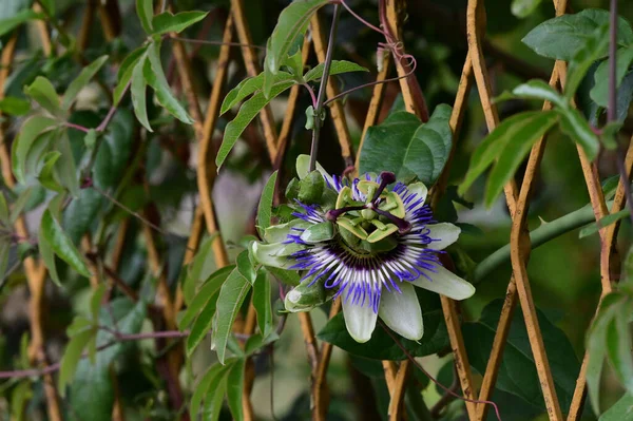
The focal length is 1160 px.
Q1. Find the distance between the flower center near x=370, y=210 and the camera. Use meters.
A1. It's roughly 0.404 meters from the lens.

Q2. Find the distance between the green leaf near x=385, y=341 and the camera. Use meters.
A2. It's roughly 0.457 meters from the lens.

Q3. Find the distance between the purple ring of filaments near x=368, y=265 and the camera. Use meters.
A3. It's roughly 0.423 meters from the lens.

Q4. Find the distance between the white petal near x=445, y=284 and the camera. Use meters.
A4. It's roughly 0.426 meters from the lens.

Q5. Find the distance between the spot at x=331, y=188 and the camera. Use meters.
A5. It's roughly 0.425 meters from the lens.

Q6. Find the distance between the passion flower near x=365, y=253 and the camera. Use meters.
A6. It's roughly 0.421 meters from the lens.

